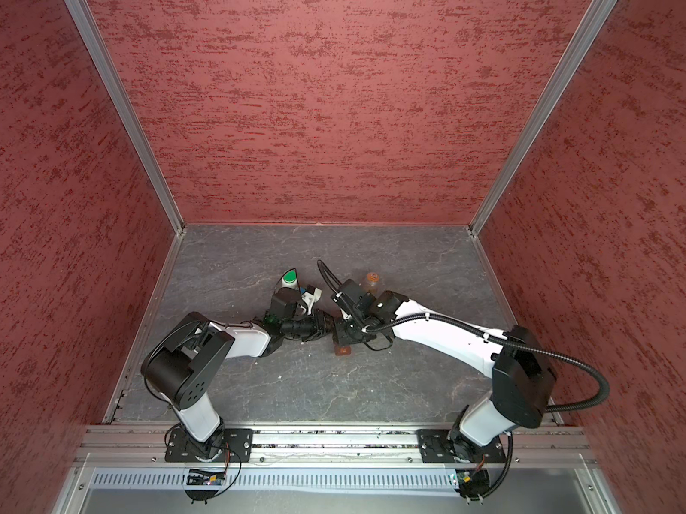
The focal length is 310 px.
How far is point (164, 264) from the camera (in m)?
1.189
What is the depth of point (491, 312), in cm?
100.5
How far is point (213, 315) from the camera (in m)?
0.989
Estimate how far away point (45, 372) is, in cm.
66.0
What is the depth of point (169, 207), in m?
1.191
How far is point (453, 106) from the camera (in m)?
0.900
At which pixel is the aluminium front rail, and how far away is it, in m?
(101, 446), 0.780 m
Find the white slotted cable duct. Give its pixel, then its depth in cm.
(443, 478), 72.3 cm
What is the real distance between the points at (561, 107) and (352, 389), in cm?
95.9
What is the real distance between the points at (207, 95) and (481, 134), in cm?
82.8
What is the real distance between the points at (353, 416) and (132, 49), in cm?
110.3
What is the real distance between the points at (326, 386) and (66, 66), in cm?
100.2
